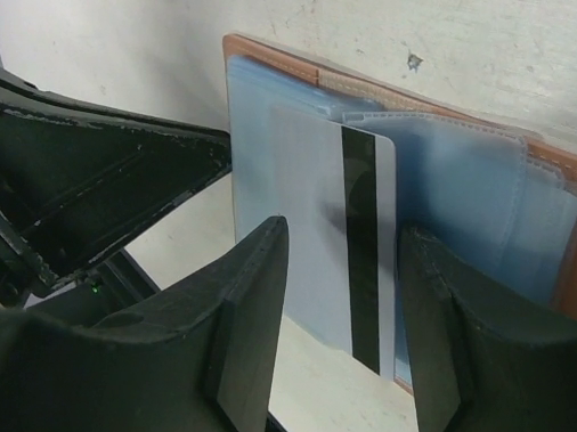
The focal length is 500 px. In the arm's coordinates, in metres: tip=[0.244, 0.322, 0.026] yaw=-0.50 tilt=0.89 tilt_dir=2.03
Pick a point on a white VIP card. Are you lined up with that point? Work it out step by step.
White VIP card: at (333, 159)
Spot straight below the gripper: (352, 225)
Gap right in the image ~ -0.008 m
Gap up in the image ~ 0.019 m
Image right, in the arm's axes = (cos(yaw), sin(yaw)) = (cos(-0.50), sin(-0.50)) = (0.878, -0.479)
Image up, in the arm's axes = (-sin(yaw), cos(yaw)) = (0.479, 0.878)
Move = gap right * image right + gap up * image up = -0.008 * (0.878, -0.479) + 0.019 * (0.479, 0.878) = (0.002, 0.021) m
Goal = tip + move = (0.244, 0.322) + (0.002, 0.021) = (0.246, 0.343) m
Length of the move = sqrt(0.002**2 + 0.021**2) = 0.021 m
Lined up (within 0.02 m)? 0.021 >= 0.02, so no
